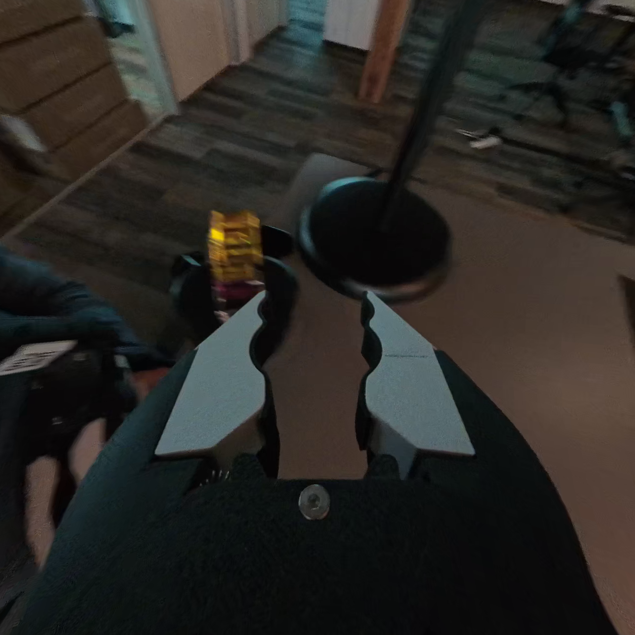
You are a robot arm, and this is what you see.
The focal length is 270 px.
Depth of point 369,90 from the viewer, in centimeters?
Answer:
roughly 231.1 cm
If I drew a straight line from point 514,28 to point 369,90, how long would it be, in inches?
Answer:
roughly 129.9 in
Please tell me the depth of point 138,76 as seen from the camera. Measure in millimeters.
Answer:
roughly 2188 mm
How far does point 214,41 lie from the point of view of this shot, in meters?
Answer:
roughly 2.207 m
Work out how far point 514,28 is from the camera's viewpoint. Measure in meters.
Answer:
roughly 3.661 m
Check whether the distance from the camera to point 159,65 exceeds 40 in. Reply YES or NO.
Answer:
YES
